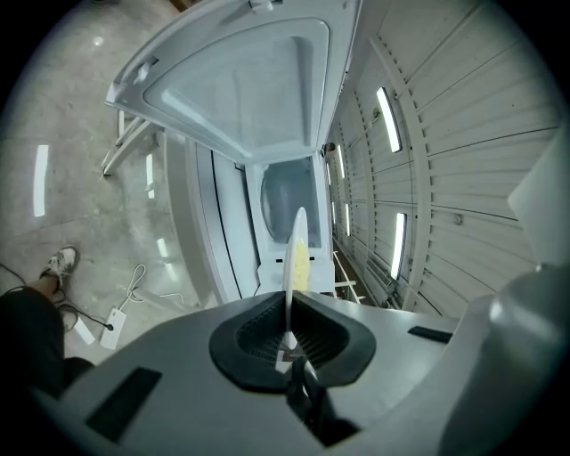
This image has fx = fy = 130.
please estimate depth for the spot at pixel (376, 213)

Looks like 3.153 metres.

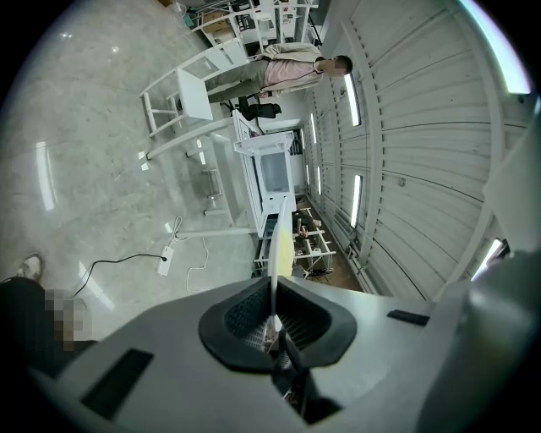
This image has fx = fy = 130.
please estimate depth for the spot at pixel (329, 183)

Looks like 4.336 metres.

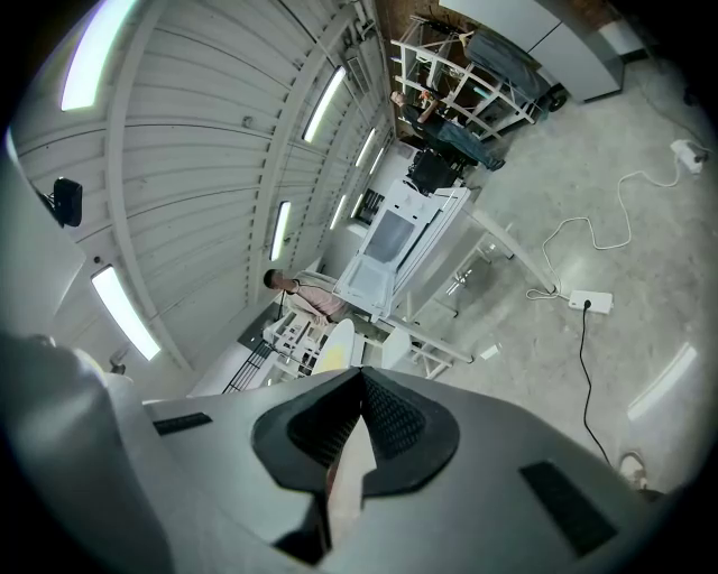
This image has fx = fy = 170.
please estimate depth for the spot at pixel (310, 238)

Looks like 4.551 metres.

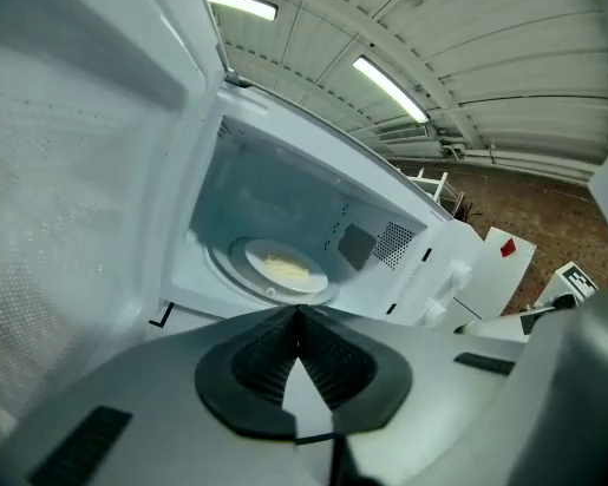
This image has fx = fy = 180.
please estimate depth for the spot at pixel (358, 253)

Looks like 0.343 metres.

